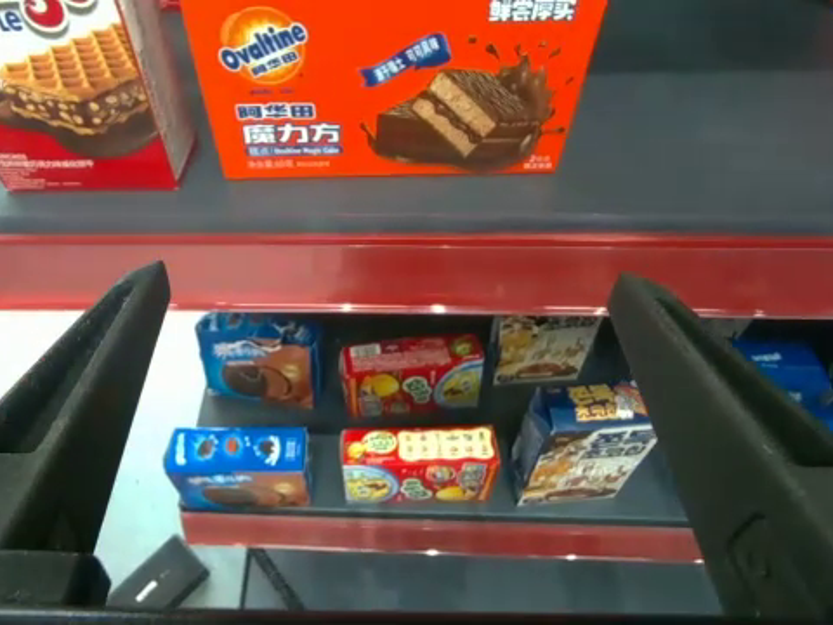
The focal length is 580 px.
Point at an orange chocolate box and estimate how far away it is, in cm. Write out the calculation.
Location: (406, 462)
Opposite edges: (343, 467), (499, 463)
Size in the image = sqrt((499 - 343)^2 + (467 - 463)^2) = 156 px
Actual size: about 14.7 cm
Depth = focal length * actual size / size in the image = 580 * 14.7 / 156 = 54.7 cm
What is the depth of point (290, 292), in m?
0.280
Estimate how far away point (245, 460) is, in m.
0.536
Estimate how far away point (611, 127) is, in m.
0.313
